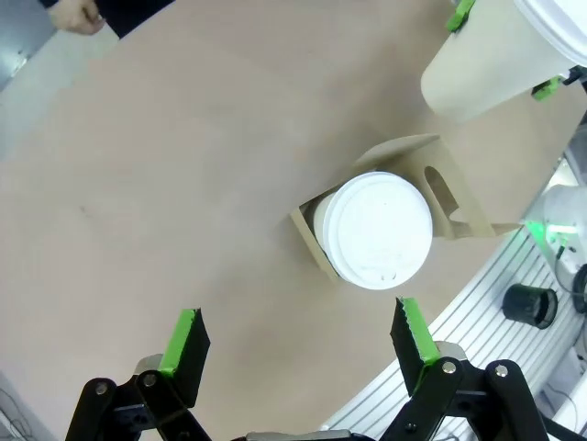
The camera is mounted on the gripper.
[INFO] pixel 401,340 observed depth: 5in
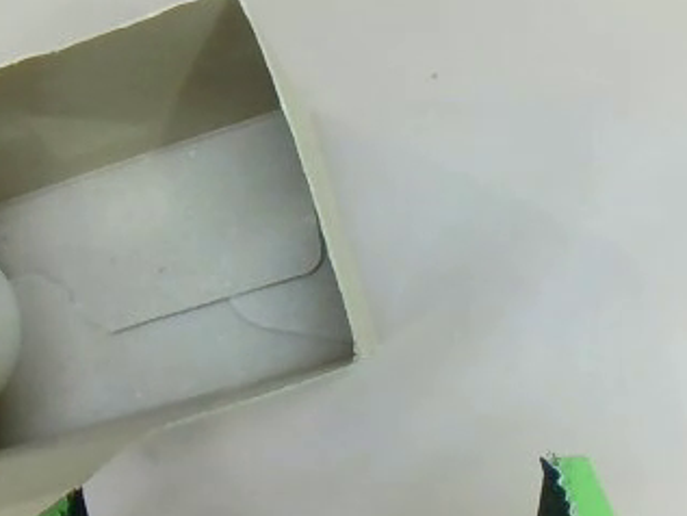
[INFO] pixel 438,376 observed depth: 9in
